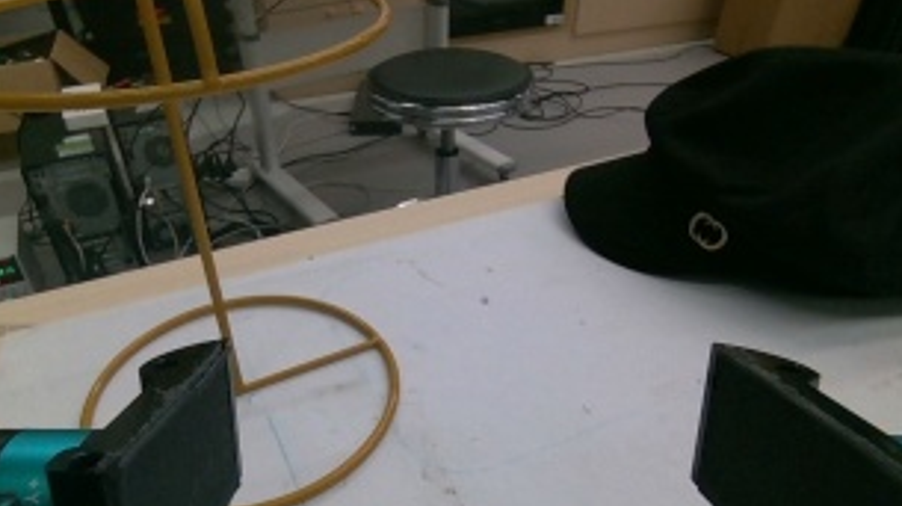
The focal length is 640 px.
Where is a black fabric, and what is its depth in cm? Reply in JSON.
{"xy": [820, 167], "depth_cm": 34.8}
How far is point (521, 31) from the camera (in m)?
2.67
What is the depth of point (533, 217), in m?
0.47
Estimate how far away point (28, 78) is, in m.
2.02
